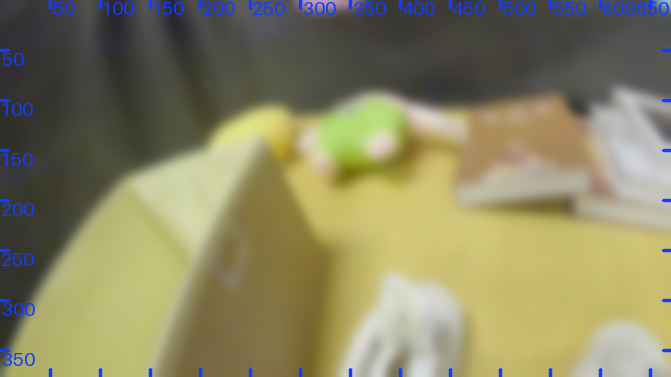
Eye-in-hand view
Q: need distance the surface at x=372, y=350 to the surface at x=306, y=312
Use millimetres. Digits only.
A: 102
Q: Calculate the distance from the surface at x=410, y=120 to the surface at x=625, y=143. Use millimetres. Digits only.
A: 311
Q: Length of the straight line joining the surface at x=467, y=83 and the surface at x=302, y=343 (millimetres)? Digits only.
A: 770
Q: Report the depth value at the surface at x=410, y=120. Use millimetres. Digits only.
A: 500
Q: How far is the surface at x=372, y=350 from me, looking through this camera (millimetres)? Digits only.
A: 206
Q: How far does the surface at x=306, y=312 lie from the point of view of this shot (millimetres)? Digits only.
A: 294
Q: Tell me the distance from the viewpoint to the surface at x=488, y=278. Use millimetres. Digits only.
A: 298
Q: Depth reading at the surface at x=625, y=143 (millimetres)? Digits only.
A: 342
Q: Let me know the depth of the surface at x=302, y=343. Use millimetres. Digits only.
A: 270
